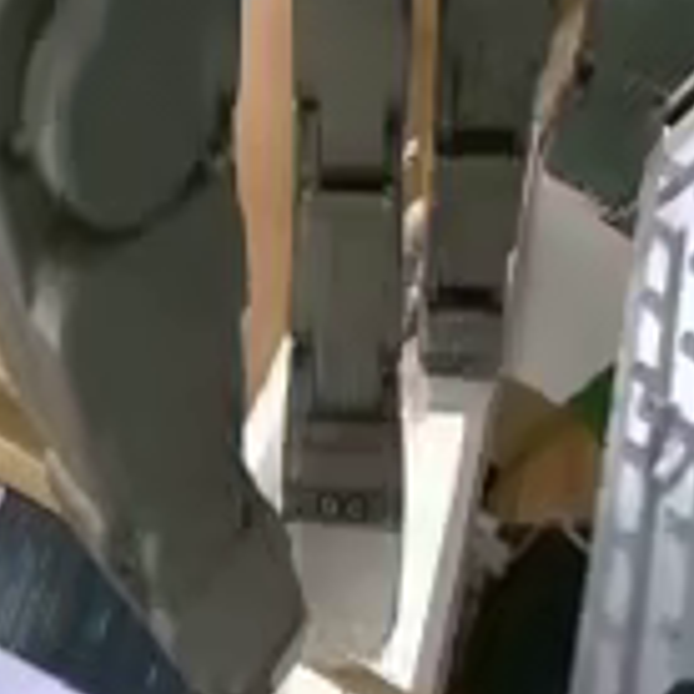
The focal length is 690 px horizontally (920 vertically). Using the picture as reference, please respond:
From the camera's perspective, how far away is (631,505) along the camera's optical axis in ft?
0.819

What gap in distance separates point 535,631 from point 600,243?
14.91 inches

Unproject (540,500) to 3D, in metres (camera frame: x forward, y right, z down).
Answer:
(1.809, 0.498, 0.300)

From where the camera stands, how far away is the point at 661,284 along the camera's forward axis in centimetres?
28.0

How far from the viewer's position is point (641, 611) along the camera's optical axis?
8.96 inches

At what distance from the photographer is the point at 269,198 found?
2.952 meters

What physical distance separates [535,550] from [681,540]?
742 millimetres

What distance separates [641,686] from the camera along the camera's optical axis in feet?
0.714

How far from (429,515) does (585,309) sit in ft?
0.762

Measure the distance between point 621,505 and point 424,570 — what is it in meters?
0.328

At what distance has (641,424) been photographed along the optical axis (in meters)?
0.260

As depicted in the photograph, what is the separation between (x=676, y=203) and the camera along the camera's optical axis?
289mm

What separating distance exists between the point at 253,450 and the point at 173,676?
0.259 m

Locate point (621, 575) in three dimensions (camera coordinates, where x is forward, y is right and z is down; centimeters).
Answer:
(24.1, 9.4, 5.9)

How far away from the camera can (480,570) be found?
3.417 ft

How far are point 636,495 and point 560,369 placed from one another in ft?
1.465

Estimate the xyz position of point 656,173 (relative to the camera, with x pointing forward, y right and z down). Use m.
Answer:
(0.311, 0.136, -0.058)

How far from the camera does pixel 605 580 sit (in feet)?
0.808
